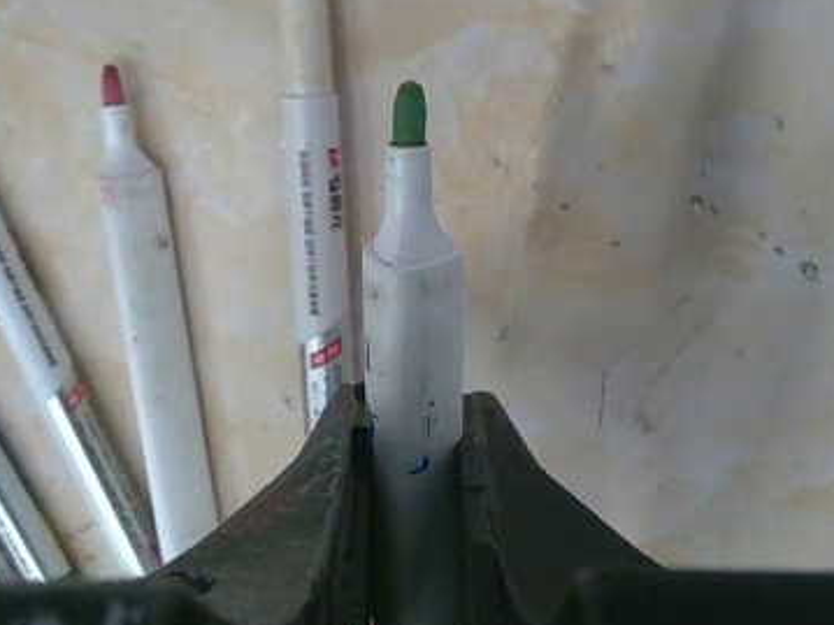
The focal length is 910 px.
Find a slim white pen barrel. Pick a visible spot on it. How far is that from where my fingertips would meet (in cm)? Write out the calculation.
Where the fingertips would meet: at (429, 400), depth ≈ 14.9 cm
Slim white pen barrel: at (135, 200), depth ≈ 17.7 cm
Forward = object depth - fingertip depth = 17.7 - 14.9 = 2.8 cm
Right of the fingertips ≈ -5.8 cm
Down from the fingertips ≈ -3.5 cm
Total distance = sqrt(forward^2 + right^2 + down^2) = sqrt(2.8^2 + (-5.8)^2 + (-3.5)^2) = 7.3 cm
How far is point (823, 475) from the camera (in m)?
0.160
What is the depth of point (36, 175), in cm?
19.1
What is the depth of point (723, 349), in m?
0.158
